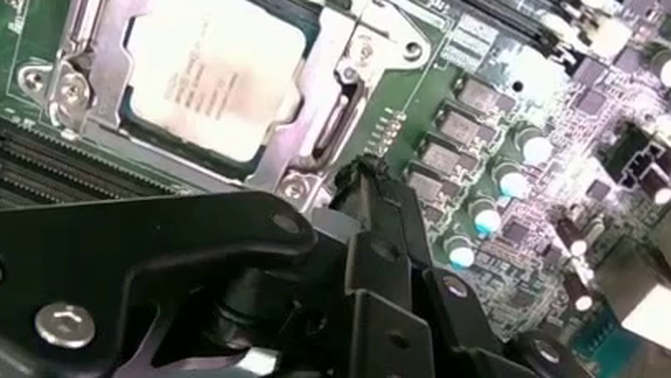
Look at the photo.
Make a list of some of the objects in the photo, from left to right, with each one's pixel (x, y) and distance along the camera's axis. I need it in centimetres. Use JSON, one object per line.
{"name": "cylindrical capacitor", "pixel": [460, 253], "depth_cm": 20.8}
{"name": "cylindrical capacitor", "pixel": [485, 217], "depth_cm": 20.1}
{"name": "cylindrical capacitor", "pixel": [510, 179], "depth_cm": 19.5}
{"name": "cylindrical capacitor", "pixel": [534, 149], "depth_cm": 19.0}
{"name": "cylindrical capacitor", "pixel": [567, 231], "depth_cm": 20.7}
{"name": "cylindrical capacitor", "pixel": [579, 296], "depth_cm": 21.3}

